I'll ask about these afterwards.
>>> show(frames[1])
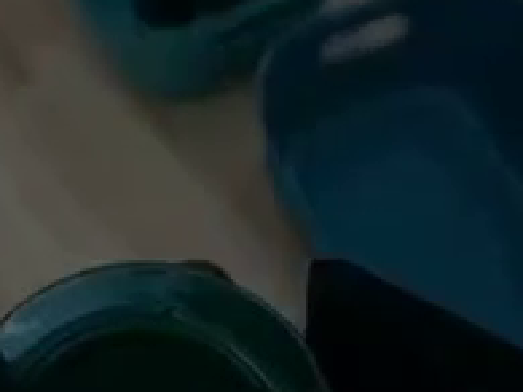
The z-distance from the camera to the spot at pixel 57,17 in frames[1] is 37.3 cm.
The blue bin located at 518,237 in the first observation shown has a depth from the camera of 34.5 cm.
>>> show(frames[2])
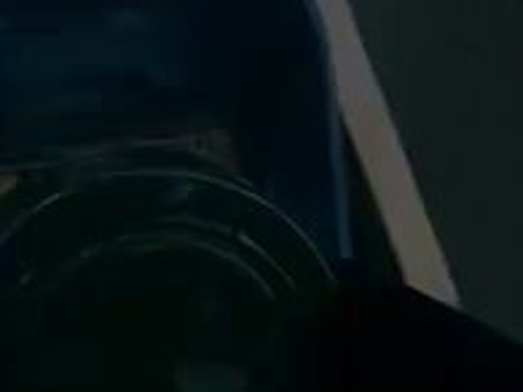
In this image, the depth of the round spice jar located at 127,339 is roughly 9.5 cm.
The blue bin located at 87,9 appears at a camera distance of 19.6 cm.
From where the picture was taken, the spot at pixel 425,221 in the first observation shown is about 34.5 cm away.
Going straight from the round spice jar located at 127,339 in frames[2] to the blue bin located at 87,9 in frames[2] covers 11.9 cm.
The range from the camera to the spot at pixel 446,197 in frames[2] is 125.5 cm.
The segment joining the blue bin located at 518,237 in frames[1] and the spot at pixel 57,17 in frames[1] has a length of 20.4 cm.
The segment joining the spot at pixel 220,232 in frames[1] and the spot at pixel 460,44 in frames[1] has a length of 11.2 cm.
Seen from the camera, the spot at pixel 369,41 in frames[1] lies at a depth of 32.6 cm.
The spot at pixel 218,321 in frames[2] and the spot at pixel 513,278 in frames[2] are 126.4 cm apart.
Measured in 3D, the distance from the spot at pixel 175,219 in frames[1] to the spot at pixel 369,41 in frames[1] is 9.6 cm.
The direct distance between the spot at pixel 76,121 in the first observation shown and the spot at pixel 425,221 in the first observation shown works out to 13.9 cm.
